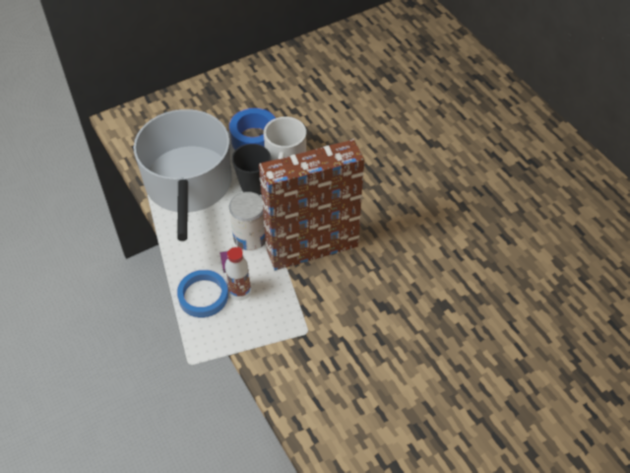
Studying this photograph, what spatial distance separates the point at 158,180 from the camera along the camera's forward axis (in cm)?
167.0

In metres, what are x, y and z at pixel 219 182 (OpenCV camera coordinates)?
(-0.205, -0.114, 1.724)

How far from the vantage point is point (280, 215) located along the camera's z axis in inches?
59.71

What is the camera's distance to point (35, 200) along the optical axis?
2657mm

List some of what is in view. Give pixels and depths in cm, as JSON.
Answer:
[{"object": "cup", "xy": [250, 163], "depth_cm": 177.5}, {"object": "can", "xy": [247, 221], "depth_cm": 160.1}]

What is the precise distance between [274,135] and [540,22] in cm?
66.3

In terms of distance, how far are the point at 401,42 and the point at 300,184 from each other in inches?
30.41

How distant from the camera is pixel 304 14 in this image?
217.0 centimetres

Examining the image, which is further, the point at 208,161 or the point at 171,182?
the point at 208,161

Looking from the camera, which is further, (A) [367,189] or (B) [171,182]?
(A) [367,189]

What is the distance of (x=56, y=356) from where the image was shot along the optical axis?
2316mm

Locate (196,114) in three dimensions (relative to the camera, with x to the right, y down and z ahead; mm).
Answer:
(-260, -267, 1776)

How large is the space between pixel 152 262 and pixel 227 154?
89.5 cm

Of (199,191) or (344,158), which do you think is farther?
(199,191)

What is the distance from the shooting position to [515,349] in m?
1.550

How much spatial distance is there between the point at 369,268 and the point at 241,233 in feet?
0.891

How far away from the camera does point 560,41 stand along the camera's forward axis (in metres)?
1.815

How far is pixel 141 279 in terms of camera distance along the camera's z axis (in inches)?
97.35
